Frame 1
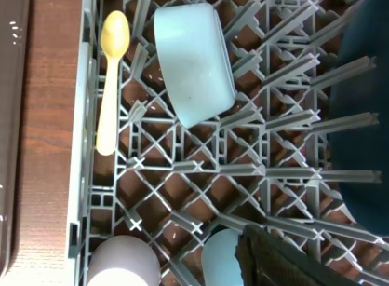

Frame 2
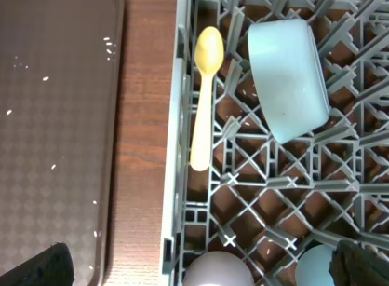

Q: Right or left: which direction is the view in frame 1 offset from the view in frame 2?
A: Right.
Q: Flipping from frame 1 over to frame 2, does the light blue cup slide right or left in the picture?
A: Right.
